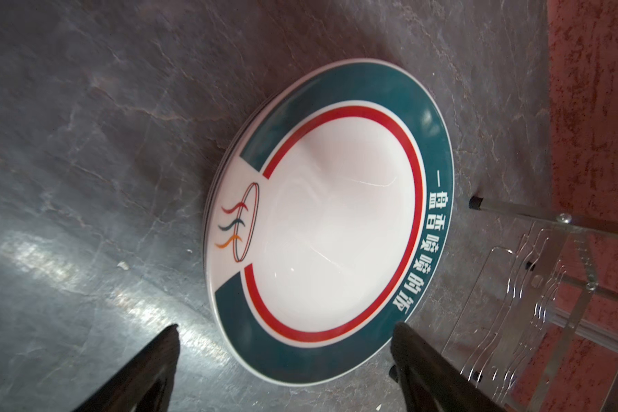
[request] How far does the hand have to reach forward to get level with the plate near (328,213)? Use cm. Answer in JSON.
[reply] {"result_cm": 7.5}
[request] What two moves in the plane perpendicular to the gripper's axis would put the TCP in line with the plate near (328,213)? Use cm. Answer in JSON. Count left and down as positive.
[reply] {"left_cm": -2.9, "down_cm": -1.2}
